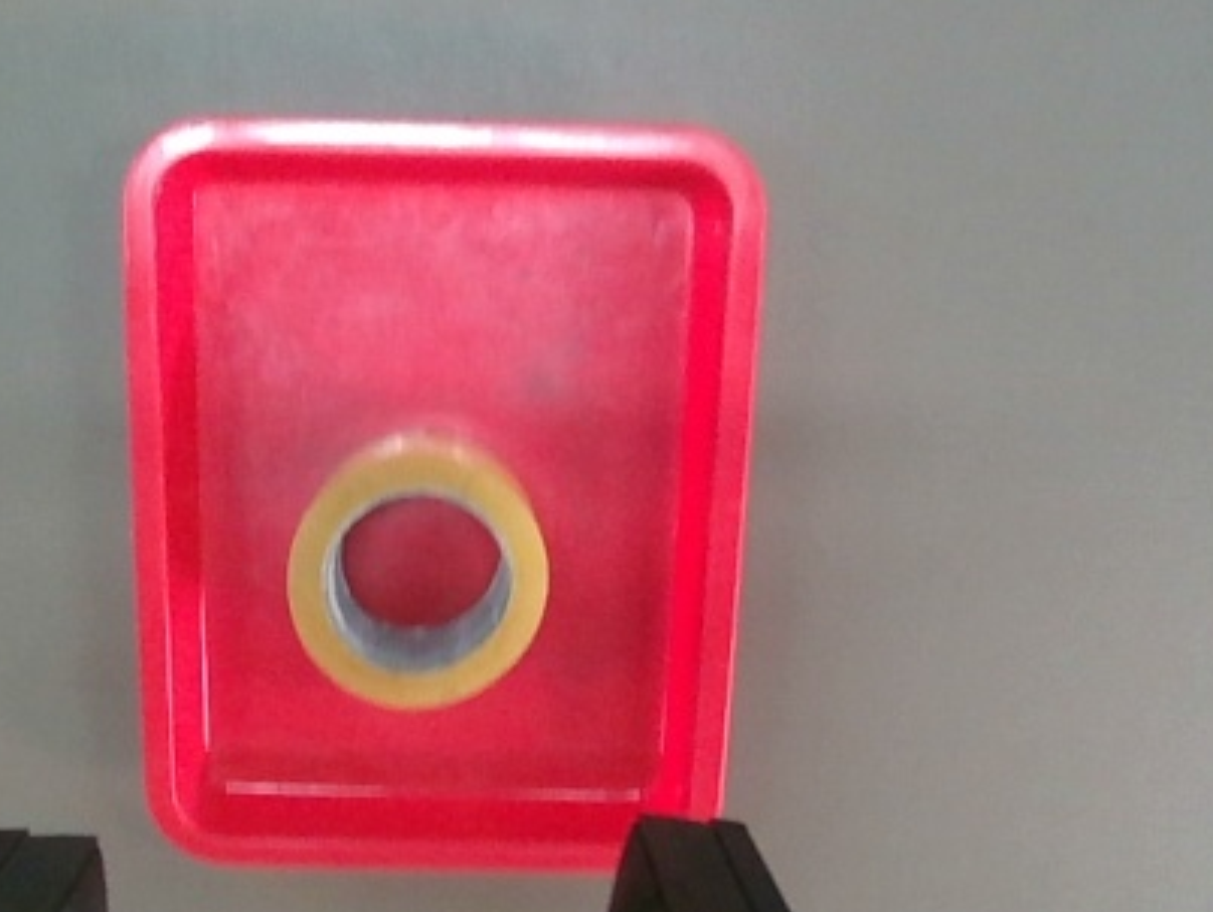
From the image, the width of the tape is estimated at 109 millimeters.
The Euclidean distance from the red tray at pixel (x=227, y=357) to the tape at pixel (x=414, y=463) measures 103 millimeters.
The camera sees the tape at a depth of 482 millimeters.
